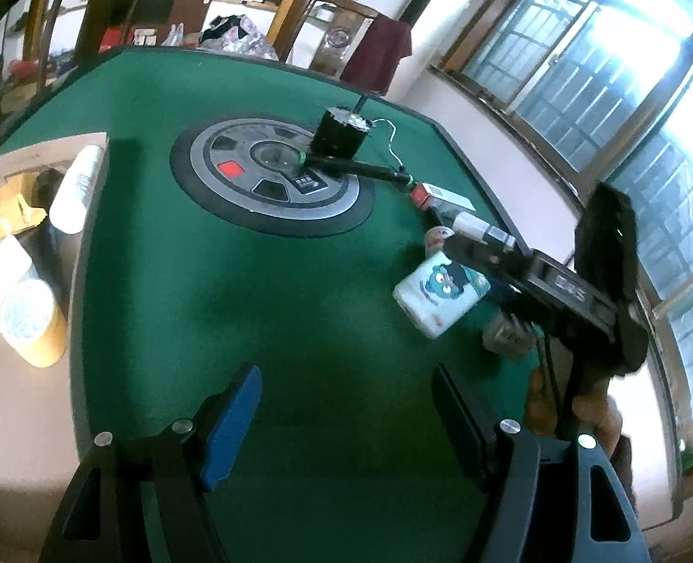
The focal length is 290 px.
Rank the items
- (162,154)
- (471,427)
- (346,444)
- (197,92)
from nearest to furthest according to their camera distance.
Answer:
(471,427)
(346,444)
(162,154)
(197,92)

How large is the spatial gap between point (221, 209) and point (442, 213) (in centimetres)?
26.6

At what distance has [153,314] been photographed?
149mm

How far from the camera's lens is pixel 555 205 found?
938 millimetres

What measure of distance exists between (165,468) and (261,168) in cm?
27.1

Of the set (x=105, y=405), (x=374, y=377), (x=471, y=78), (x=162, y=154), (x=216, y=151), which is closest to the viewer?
(x=105, y=405)

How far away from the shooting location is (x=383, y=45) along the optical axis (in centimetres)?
88.1

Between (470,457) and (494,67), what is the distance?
7.040 feet

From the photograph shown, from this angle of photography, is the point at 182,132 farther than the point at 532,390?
Yes

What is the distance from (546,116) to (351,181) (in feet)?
4.806

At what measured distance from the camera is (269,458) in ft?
0.442

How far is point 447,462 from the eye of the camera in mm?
176

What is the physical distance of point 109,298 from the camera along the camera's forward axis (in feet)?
0.454

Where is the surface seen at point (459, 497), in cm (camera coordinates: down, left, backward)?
(16.0, -8.6, -16.1)

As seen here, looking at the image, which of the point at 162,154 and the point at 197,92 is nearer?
the point at 162,154

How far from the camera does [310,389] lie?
17.0 cm

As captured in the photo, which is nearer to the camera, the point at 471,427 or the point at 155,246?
the point at 471,427

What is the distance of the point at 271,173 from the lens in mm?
270

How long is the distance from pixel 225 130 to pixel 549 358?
1.252ft

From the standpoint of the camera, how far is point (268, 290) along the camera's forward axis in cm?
19.6

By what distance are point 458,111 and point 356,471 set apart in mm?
1777

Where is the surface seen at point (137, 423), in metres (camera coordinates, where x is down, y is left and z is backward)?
(0.074, 0.111, -0.111)

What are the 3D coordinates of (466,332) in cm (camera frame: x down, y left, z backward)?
(4.9, -11.6, -26.3)
